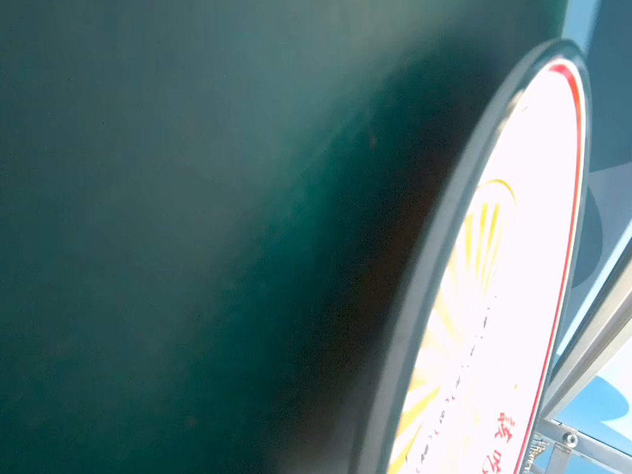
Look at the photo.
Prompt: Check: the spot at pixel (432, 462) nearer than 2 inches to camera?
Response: No.

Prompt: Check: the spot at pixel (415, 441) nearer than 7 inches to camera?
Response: Yes.

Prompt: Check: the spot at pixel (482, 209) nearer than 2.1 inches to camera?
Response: No.

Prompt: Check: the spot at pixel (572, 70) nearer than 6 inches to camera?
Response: Yes.

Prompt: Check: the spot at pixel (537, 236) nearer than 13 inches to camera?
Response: Yes.

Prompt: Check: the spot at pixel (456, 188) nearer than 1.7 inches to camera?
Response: No.

